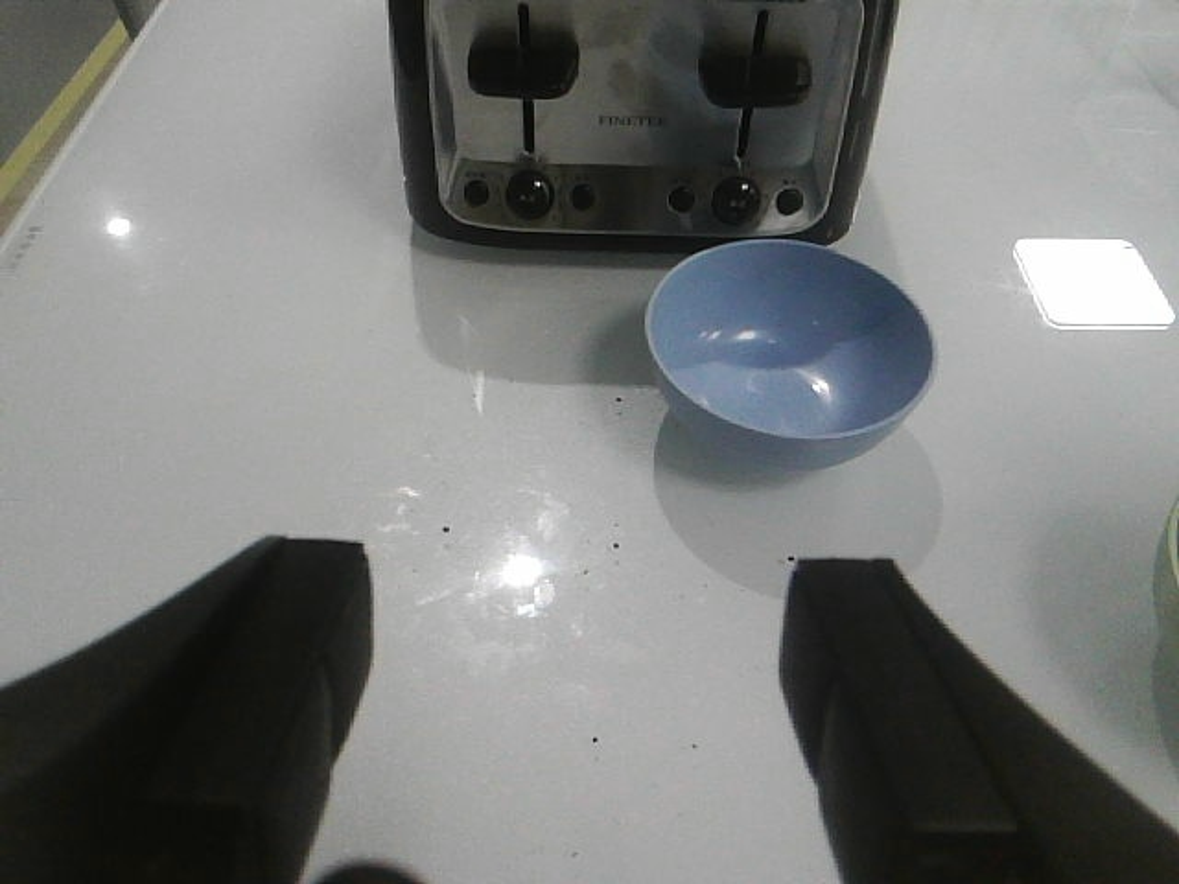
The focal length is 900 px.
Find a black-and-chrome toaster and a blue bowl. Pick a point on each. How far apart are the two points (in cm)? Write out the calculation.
Black-and-chrome toaster: pixel (599, 124), depth ≈ 48.1 cm
Blue bowl: pixel (793, 354), depth ≈ 48.2 cm
Offset across the image ≈ 16.0 cm
Depth offset = 48.2 - 48.1 = 0.1 cm
Total distance = √(offset across the image² + depth offset²) = √(16.0² + 0.1²) = 16.0 cm
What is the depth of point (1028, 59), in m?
0.713
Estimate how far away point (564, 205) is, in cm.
50.9
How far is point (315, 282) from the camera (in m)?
0.530
